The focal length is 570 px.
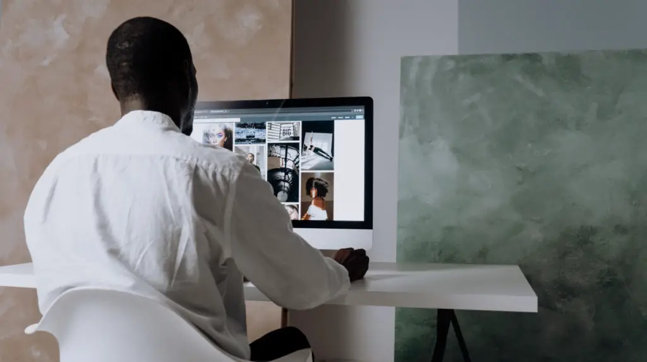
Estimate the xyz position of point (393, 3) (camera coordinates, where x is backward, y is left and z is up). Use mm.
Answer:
(-2139, -263, 664)

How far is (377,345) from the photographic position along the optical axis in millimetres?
2092

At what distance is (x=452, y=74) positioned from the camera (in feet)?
6.63

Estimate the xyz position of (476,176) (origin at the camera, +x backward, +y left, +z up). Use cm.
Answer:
(-200, -53, 2)

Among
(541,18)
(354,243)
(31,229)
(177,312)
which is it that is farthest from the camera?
(541,18)

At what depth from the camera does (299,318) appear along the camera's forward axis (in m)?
2.16

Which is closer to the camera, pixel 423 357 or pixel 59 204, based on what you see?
pixel 59 204

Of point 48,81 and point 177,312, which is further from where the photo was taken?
point 48,81

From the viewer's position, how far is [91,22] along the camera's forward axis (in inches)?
85.1

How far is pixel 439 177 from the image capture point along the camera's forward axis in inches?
79.5

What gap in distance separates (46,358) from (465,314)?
5.02 ft

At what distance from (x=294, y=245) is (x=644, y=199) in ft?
4.71

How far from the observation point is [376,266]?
5.40ft

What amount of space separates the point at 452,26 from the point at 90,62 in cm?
135

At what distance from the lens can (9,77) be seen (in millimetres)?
2203

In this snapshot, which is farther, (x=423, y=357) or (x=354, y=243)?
(x=423, y=357)

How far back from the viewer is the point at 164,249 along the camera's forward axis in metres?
0.83

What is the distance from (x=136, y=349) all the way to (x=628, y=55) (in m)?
1.82

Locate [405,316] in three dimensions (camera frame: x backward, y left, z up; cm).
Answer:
(-204, -29, -48)

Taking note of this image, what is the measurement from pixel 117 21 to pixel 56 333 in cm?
162

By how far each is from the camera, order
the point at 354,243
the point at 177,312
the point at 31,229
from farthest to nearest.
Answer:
the point at 354,243 > the point at 31,229 > the point at 177,312

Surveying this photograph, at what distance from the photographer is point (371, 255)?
6.88ft

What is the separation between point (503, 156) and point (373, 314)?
73 centimetres
